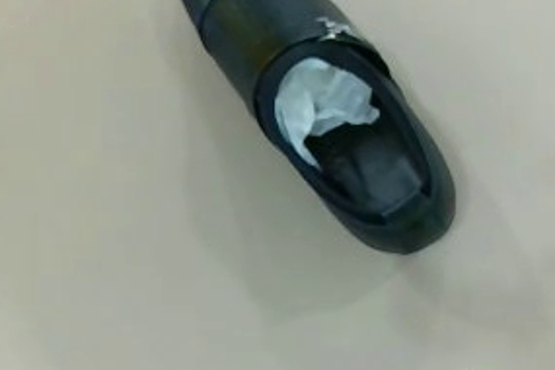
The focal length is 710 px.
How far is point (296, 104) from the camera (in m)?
0.402
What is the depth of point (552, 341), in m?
0.422
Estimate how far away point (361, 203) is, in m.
0.403
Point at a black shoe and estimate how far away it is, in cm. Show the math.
Location: (263, 20)
Edge pixels: (259, 124), (371, 47)
Apparent span = sqrt((371 - 259)**2 + (124 - 47)**2) = 136 px
Actual span ~ 7.9 cm
Distance = focal length * actual span / apparent span = 710 * 7.9 / 136 = 41.2 cm
